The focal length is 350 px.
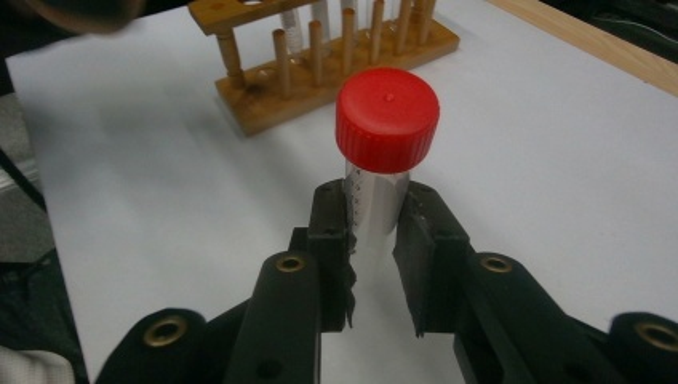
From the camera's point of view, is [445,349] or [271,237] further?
[271,237]

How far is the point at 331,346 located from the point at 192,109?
235 mm

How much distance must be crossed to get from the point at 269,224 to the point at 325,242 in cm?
17.4

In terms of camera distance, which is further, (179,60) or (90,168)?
(179,60)

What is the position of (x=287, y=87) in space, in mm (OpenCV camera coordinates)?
(-43, -87, 290)

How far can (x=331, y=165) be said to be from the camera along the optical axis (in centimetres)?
27.3

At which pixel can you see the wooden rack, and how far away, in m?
(320,72), 0.297 m

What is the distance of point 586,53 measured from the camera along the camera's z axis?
363 millimetres

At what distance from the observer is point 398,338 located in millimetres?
198

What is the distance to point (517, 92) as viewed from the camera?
12.85 inches

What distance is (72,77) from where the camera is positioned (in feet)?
1.109

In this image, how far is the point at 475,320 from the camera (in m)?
0.069

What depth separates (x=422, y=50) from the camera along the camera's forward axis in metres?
0.340

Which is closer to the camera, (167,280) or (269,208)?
(167,280)

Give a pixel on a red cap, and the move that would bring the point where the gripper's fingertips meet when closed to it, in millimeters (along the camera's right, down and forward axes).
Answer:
[387, 120], offset (-1, -18, -56)

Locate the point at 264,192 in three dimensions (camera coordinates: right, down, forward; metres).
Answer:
(-0.055, 0.001, 0.257)

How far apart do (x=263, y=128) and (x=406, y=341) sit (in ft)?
0.644

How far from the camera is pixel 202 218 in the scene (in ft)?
0.802

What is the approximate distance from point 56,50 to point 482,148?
43.7 cm
